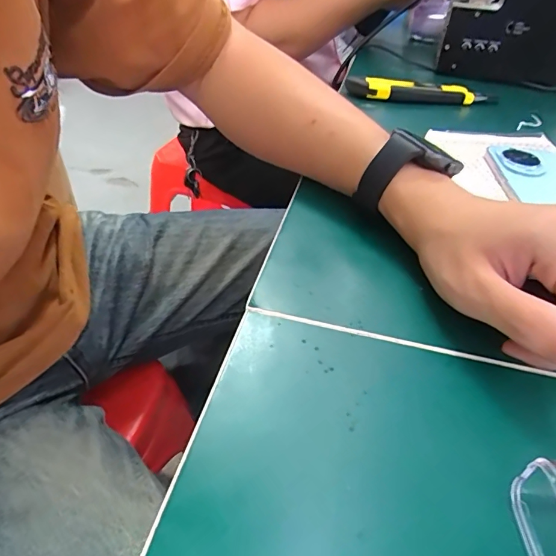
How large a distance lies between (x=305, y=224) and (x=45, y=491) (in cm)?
26.2

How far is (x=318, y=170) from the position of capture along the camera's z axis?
309mm

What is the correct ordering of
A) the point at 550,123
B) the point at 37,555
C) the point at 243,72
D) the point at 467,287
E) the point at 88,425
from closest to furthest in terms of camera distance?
the point at 467,287 < the point at 37,555 < the point at 243,72 < the point at 88,425 < the point at 550,123

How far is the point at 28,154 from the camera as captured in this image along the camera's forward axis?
30.2cm

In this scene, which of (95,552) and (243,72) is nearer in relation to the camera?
(95,552)

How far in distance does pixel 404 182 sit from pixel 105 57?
234 millimetres

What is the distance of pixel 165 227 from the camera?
0.517 m

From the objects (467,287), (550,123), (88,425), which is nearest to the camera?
(467,287)

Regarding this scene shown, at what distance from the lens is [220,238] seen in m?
0.522

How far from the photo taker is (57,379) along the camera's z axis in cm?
40.4

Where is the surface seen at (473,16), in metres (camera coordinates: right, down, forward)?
(0.237, -0.317, 0.524)

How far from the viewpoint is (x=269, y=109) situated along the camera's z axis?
325 millimetres

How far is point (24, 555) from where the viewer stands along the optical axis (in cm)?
27.6

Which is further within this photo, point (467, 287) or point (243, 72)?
point (243, 72)

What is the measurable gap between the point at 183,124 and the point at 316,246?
2.081 feet

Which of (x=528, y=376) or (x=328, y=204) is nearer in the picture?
(x=528, y=376)

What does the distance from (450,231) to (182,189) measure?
86.3 cm

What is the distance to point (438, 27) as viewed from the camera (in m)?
0.641

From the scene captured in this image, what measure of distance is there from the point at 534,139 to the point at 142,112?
167.7 centimetres

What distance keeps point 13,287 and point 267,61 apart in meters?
0.278

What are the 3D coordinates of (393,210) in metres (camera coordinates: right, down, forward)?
(0.070, -0.041, 0.262)

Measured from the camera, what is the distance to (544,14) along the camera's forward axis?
588mm

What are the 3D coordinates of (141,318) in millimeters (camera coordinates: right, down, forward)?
(-157, 47, 499)
